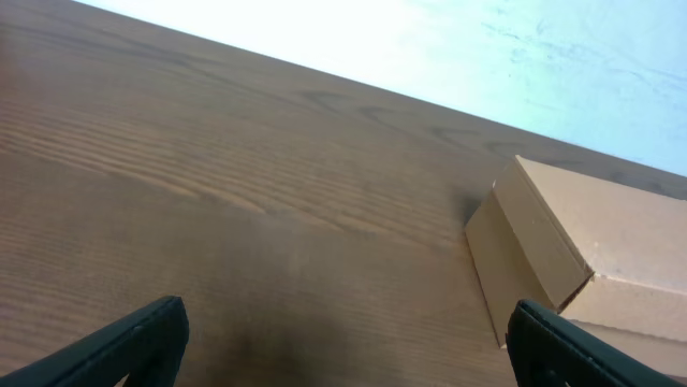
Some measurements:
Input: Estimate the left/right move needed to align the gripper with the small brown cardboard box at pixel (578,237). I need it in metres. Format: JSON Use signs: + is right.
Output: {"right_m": 0.157}
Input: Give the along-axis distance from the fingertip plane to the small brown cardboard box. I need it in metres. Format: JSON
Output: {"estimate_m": 0.127}
